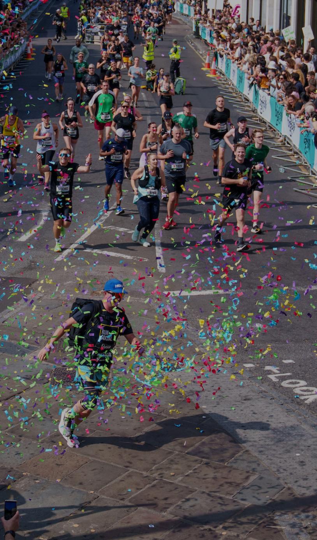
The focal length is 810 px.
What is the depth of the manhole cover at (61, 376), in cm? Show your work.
Endpoints: (50, 375), (75, 375)
Actual span ≈ 31.8 cm
Apparent span = 75 - 50 = 25 px
Distance from the camera = focal length * actual span / apparent span = 810 * 31.8 / 25 = 1030.3 cm
